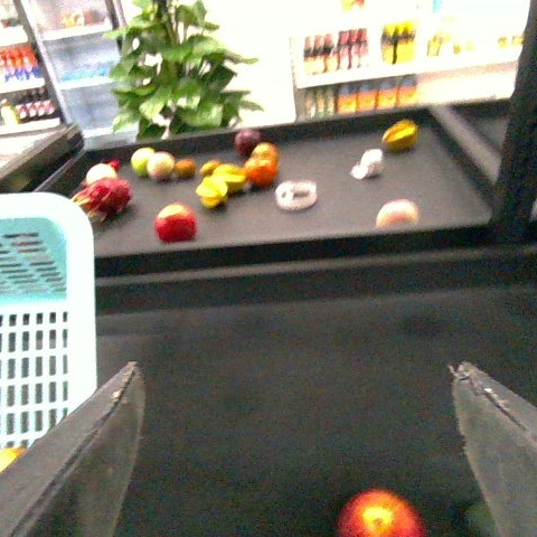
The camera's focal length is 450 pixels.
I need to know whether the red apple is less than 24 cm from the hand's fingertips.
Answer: nope
